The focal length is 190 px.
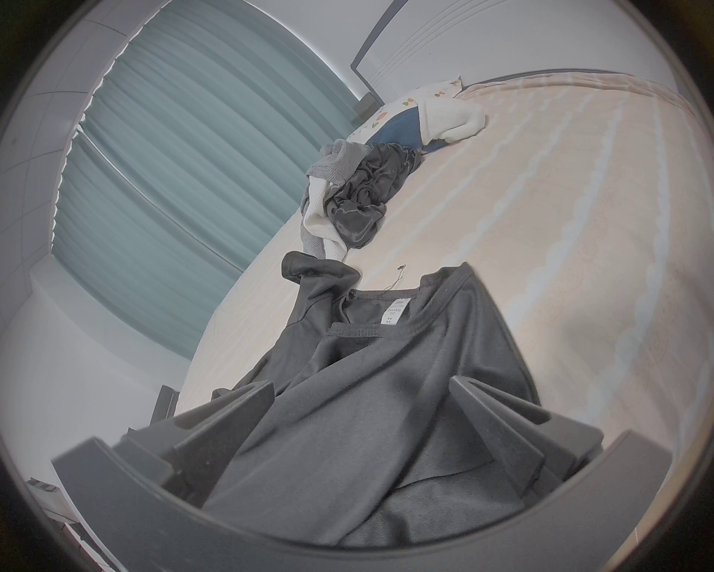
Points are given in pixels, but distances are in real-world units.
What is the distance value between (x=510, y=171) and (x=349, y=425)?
12.44 inches

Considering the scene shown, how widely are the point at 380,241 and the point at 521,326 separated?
8.40 inches

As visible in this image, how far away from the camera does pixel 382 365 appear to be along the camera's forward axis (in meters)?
0.142

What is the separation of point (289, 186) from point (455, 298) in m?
1.578

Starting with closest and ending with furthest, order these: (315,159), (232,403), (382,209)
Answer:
(232,403) → (382,209) → (315,159)

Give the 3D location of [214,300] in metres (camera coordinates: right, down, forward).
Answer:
(-1.435, 0.141, 1.681)

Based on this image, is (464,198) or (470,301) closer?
(470,301)

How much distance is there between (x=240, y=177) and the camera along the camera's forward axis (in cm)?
121.5

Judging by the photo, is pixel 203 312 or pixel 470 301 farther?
pixel 203 312

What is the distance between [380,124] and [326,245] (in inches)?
22.49

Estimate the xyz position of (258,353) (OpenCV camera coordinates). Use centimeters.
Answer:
(-19.1, 13.0, 34.2)

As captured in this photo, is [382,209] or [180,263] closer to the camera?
[382,209]

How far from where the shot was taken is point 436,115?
26.6cm

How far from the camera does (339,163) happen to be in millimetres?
280

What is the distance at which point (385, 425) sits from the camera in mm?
111

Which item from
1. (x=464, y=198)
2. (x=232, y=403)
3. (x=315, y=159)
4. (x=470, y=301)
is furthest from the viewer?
(x=315, y=159)

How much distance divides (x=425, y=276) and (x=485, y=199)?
121 mm

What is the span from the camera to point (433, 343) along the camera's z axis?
131 mm

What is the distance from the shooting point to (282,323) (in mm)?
339

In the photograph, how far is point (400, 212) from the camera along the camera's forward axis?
0.947ft

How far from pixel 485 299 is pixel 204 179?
1.818 m

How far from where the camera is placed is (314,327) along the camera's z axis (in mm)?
217

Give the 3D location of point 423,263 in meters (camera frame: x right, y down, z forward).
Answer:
(0.070, -0.024, 0.197)
